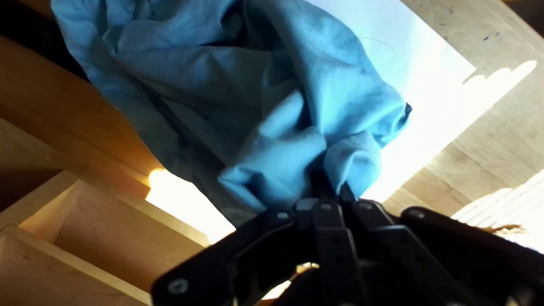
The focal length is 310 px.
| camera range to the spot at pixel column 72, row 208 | 0.322 metres |
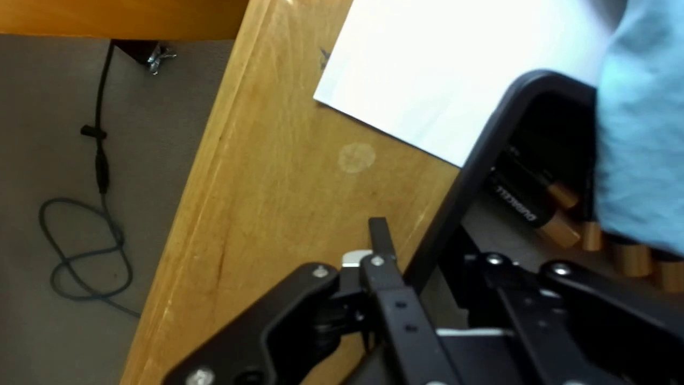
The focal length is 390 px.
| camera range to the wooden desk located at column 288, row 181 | 0.182 metres |
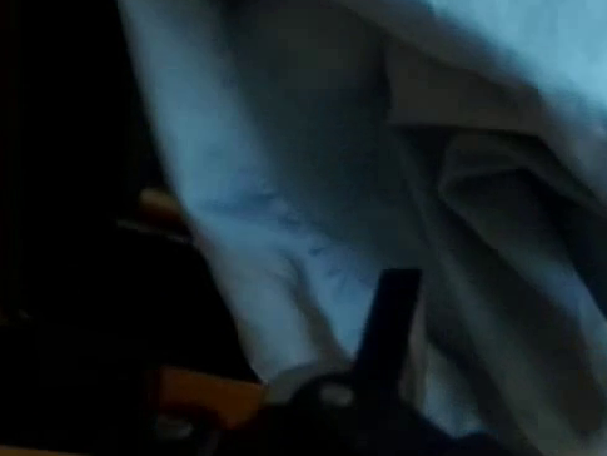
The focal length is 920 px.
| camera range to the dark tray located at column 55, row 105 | 0.264 metres |
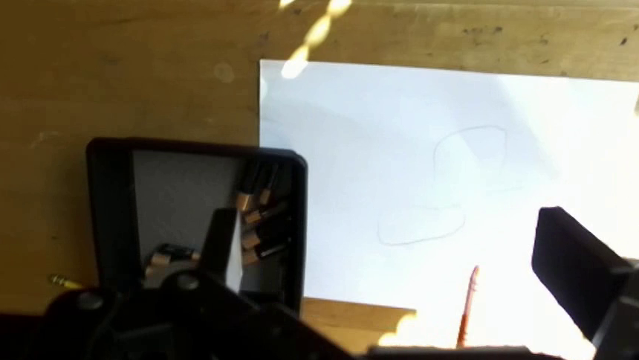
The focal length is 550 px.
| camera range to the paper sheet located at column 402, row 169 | 0.440 metres |
